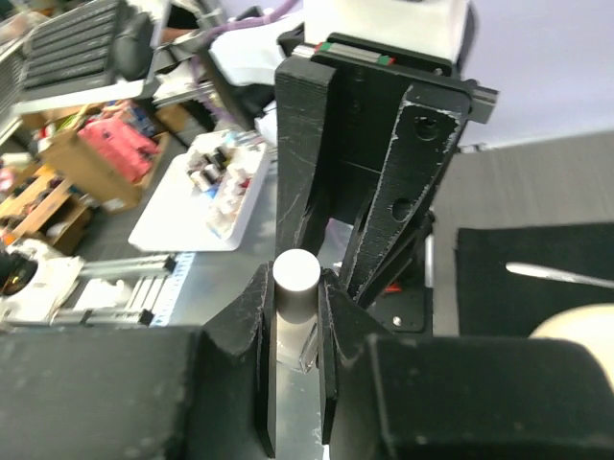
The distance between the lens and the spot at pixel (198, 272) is 0.720 m.
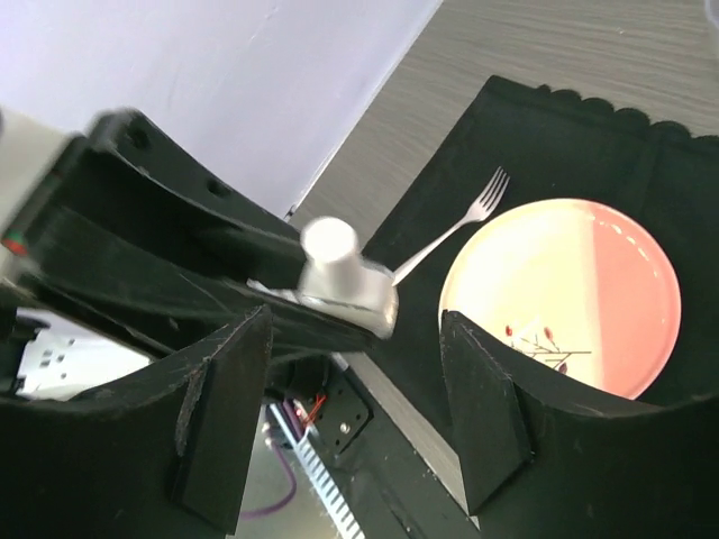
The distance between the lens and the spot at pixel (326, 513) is 0.485 m.
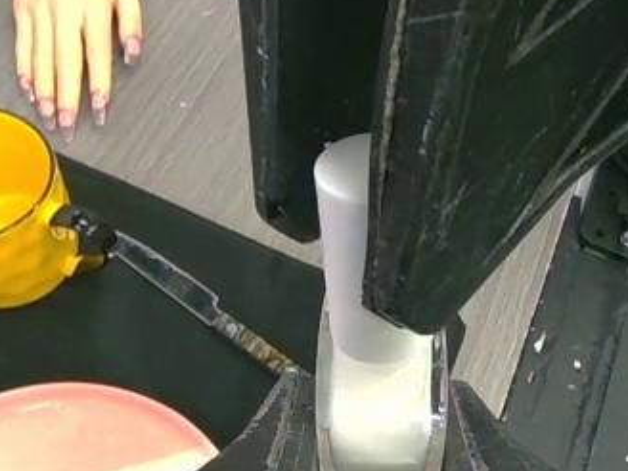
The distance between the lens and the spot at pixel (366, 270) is 0.091 m.
